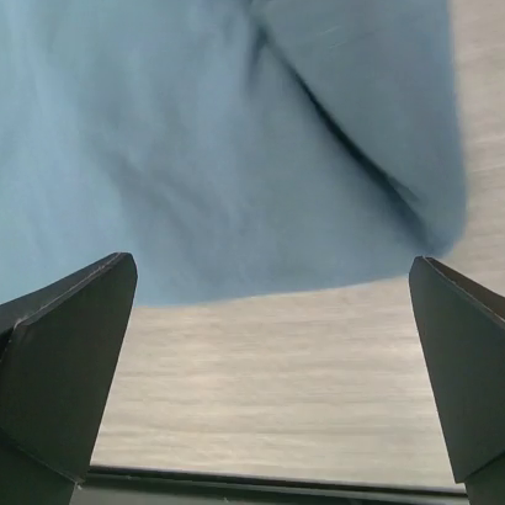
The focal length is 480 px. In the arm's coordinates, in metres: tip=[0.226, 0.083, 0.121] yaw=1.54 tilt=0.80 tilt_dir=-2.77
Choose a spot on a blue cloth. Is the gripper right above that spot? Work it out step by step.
Blue cloth: at (211, 95)
Where the gripper would land: (348, 215)
Offset right in the picture ≈ -0.076 m
Offset up in the picture ≈ 0.061 m
Picture right, in the arm's axes = (cos(yaw), sin(yaw)) = (cos(1.54), sin(1.54)) = (0.031, 1.000)
Picture up, in the arm's axes = (-sin(yaw), cos(yaw)) = (-1.000, 0.031)
Move = offset right · picture right + offset up · picture up = -0.076 · (0.031, 1.000) + 0.061 · (-1.000, 0.031) = (-0.063, -0.074) m
Goal = tip + move = (0.226, 0.083) + (-0.063, -0.074) = (0.163, 0.009) m
Length of the move = √((-0.063)² + (-0.074)²) = 0.097 m
Lined up (within 0.02 m)? 0.097 ≥ 0.02, so no
